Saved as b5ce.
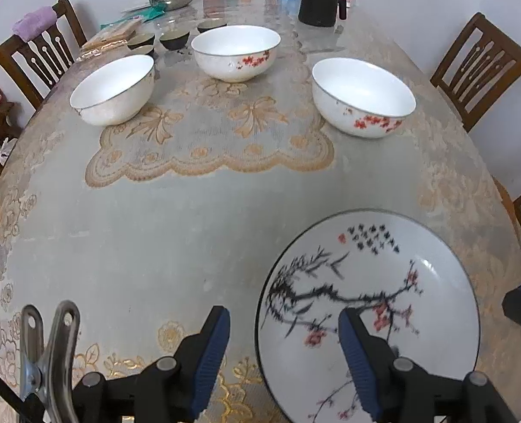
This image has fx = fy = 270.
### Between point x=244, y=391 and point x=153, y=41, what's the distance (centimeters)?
about 60.1 cm

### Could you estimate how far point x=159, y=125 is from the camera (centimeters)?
about 31.5 cm

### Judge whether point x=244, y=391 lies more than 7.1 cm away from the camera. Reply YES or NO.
YES

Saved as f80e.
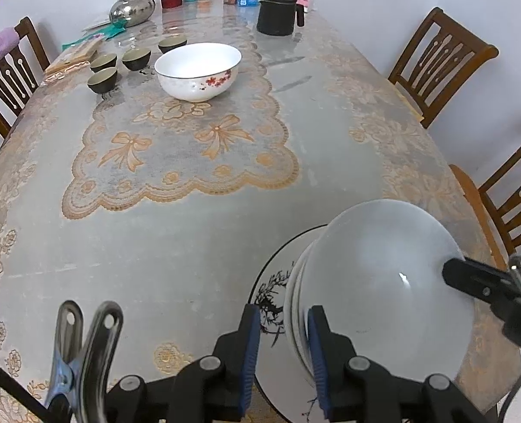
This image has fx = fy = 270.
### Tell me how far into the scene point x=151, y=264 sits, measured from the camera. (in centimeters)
about 23.7 cm

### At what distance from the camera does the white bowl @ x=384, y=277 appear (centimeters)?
about 14.7 cm

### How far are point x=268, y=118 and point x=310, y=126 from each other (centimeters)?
about 6.0 cm

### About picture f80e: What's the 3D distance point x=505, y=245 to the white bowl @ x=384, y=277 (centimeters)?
about 86.6 cm

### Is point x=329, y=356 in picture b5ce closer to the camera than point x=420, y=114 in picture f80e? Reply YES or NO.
YES

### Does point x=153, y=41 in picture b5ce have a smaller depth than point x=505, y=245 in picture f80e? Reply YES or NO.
YES

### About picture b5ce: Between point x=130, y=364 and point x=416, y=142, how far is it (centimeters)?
about 41.4 cm

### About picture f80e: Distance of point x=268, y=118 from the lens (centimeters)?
about 35.8 cm

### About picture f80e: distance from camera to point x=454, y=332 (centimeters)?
about 11.3 cm

